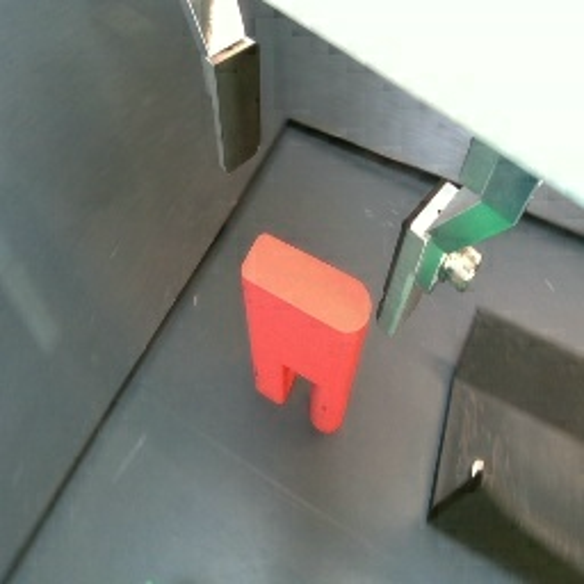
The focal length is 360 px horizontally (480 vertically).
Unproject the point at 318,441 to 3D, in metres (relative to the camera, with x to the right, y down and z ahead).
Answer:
(0.022, 0.074, 0.238)

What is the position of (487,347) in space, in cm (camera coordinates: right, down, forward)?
(13.6, 2.7, 23.9)

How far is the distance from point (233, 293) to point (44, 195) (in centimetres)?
13.7

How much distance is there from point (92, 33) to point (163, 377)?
18.9 centimetres

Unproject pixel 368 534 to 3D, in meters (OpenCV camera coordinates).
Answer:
(0.050, 0.109, 0.213)

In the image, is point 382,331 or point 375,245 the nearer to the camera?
point 382,331

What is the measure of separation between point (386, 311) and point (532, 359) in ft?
0.53

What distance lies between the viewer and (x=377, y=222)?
1.060ft

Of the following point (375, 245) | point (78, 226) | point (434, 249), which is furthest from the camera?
point (375, 245)

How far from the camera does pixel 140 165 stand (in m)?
0.27

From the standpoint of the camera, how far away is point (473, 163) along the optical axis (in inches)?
3.68

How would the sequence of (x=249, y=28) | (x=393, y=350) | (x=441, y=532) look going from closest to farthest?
1. (x=441, y=532)
2. (x=393, y=350)
3. (x=249, y=28)

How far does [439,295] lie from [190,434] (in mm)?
207

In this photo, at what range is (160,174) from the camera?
10.89 inches

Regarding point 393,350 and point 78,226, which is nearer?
point 78,226

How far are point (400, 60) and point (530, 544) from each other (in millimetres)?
179

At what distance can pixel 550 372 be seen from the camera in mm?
229

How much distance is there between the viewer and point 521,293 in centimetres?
28.8

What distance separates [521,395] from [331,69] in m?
0.27

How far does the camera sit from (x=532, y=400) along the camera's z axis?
23.5cm

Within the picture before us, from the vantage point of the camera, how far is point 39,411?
21.4 centimetres

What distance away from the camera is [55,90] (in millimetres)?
231

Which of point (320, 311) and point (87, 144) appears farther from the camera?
point (87, 144)
